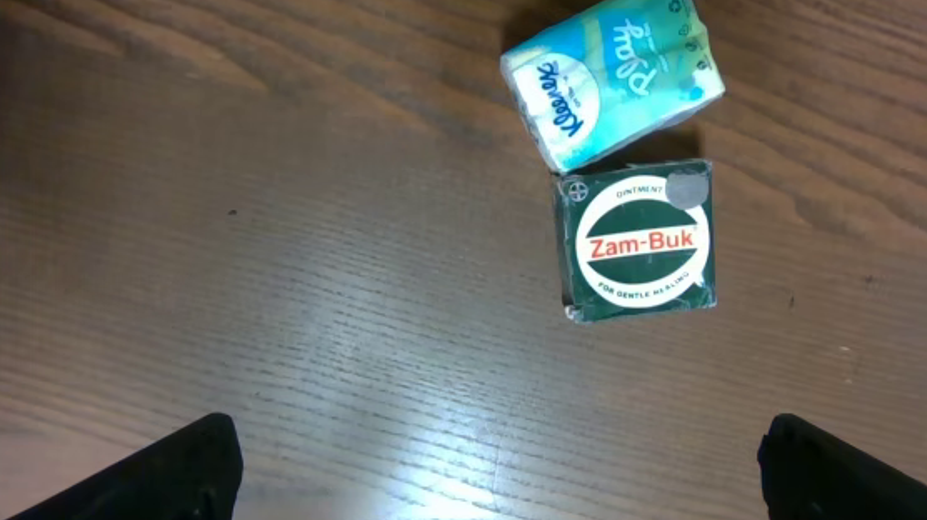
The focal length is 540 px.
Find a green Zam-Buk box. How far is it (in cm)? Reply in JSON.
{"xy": [634, 214], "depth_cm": 22.2}
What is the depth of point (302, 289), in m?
0.247
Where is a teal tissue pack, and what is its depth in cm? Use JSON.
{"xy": [612, 74], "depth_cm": 20.2}
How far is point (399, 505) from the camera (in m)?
0.271
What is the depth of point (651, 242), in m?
0.224
